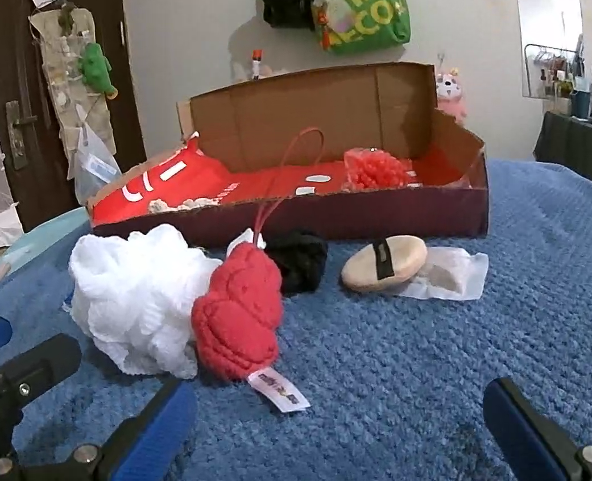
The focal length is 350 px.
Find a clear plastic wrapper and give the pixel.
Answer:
[451, 276]

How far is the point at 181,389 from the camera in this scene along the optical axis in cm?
10.0

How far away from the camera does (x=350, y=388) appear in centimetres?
13.7

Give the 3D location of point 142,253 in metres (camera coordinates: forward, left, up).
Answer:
(0.161, 0.076, -0.005)

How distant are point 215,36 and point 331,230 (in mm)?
1446

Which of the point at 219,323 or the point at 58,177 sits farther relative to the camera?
the point at 58,177

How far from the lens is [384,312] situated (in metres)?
0.18

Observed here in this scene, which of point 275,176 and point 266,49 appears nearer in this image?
point 275,176

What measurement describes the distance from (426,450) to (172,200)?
38.7 centimetres

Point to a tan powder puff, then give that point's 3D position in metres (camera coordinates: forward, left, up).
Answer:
(381,265), at (0.192, -0.048, -0.014)

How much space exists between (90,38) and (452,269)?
1.69m

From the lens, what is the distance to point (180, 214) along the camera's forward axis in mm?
269

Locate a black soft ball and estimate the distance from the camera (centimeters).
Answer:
[301,258], 20.5 centimeters

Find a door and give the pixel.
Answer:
[21,66]

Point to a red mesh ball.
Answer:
[375, 167]

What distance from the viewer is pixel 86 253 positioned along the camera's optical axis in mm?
146

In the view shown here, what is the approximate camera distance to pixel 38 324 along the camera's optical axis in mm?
228

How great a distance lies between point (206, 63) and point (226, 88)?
1.11 meters

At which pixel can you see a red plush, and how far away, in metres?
[237,318], 0.147 metres

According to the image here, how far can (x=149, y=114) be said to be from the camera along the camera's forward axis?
157.1 centimetres

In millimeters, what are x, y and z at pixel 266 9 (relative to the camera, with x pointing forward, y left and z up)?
(1110, 136, 879)

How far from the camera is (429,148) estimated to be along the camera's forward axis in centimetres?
44.1

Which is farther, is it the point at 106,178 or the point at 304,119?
the point at 106,178
